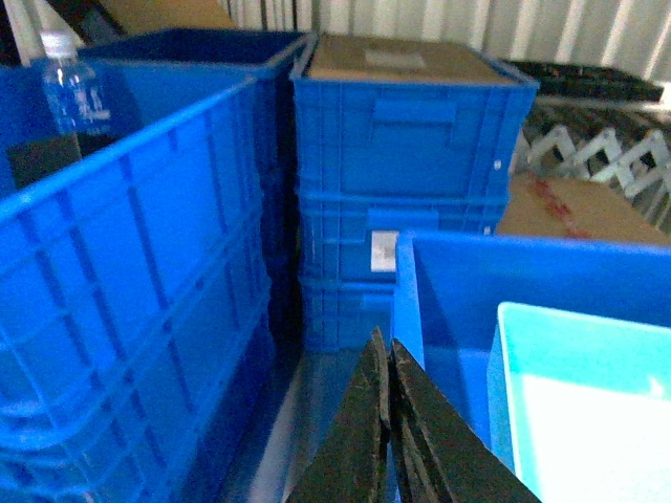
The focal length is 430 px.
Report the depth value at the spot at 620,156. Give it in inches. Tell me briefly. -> The spot at 620,156 sits 39.9 inches from the camera.
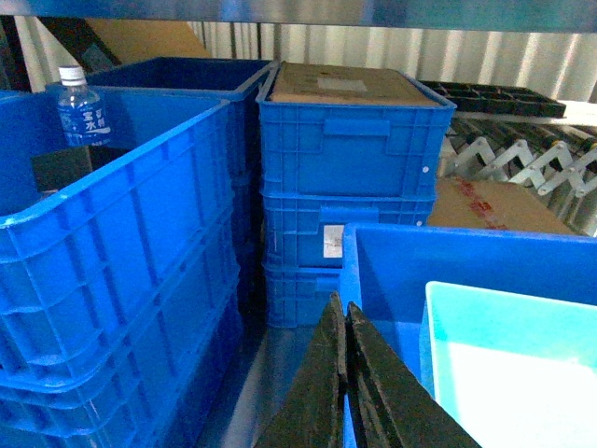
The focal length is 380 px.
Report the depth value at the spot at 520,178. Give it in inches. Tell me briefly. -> The spot at 520,178 sits 42.7 inches from the camera.
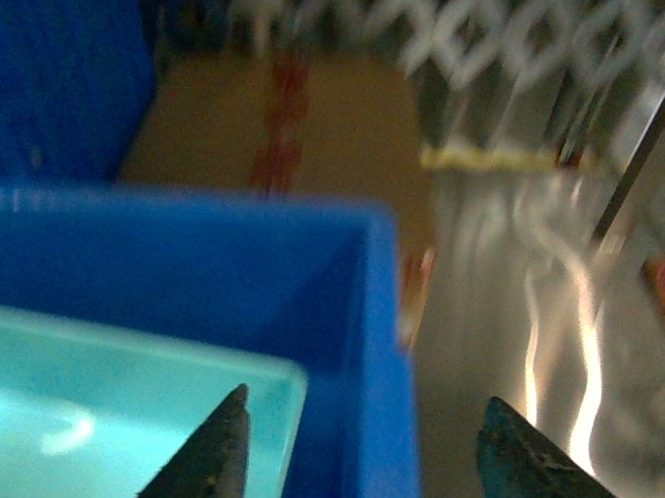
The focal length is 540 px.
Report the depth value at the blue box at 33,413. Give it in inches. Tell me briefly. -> The blue box at 33,413 sits 15.7 inches from the camera.
